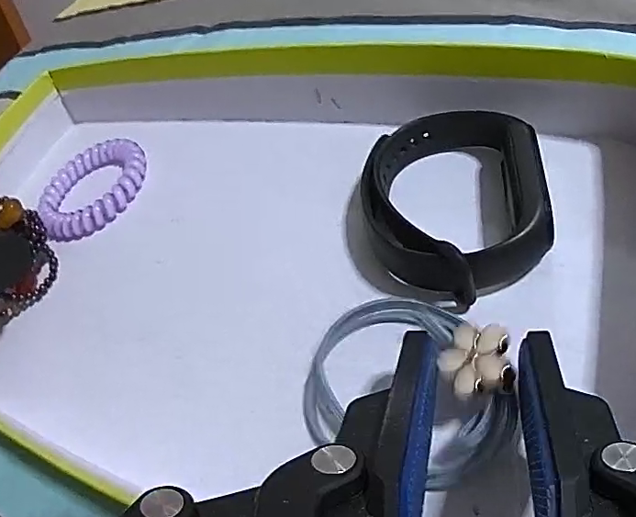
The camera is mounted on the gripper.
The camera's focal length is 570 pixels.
Say the depth of the surface at (574, 481). (Unit: inches) No need to be exact.
3

Compute the depth of the surface at (587, 444) in camera coordinates. (Unit: inches) No need to be exact.
3

how far between the surface at (271, 514) and the surface at (587, 444)
(Unit: inches) No need to be exact.
2

the depth at the surface at (24, 273)? (Unit: inches) No need to be exact.
7

Is the surface at (271, 514) located more distant from the camera compared to the surface at (628, 198)?
No.

The surface at (467, 76) vs the surface at (225, 508), which is nearer the lens?
surface at (225, 508)

